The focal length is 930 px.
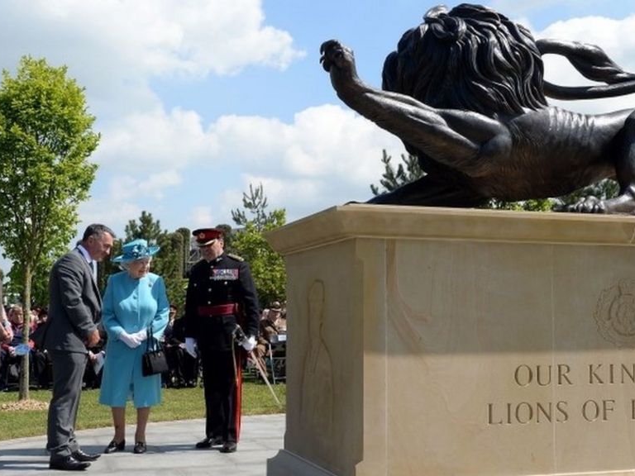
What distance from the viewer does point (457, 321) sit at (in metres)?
4.65

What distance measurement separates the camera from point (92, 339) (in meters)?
7.46

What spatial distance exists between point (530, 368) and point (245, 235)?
4049 centimetres

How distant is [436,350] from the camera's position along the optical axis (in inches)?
181

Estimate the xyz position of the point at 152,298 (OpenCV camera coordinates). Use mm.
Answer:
(-1459, 538, 8298)

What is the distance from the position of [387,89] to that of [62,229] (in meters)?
9.00

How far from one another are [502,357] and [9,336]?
17.0ft

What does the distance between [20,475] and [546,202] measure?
23.7 m

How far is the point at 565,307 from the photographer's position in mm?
4850

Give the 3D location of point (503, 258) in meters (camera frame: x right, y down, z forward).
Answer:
(0.95, 0.10, 4.76)

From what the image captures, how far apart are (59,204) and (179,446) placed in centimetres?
595

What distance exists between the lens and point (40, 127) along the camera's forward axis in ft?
43.8

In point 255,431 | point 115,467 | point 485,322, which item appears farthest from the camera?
point 255,431

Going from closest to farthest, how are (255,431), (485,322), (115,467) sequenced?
(485,322), (115,467), (255,431)

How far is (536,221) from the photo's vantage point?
4.70 meters

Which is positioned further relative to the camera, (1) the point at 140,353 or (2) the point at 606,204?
(1) the point at 140,353

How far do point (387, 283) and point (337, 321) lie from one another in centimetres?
40

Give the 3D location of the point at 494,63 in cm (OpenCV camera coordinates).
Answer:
(103, -102, 539)

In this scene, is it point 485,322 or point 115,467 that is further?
point 115,467

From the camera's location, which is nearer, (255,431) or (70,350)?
(70,350)

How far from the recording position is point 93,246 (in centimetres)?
790

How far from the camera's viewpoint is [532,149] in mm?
5359

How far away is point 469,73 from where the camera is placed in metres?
5.39
